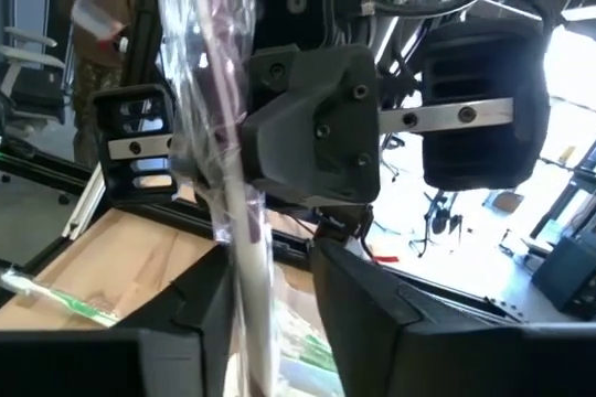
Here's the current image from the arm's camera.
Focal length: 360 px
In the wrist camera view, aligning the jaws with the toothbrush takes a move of 256 millimeters left and 162 millimeters down.
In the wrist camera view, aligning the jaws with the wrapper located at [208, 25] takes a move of 20 millimeters left and 64 millimeters up.
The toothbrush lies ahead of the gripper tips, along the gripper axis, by 225 millimeters.
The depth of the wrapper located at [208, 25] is 87 millimeters.
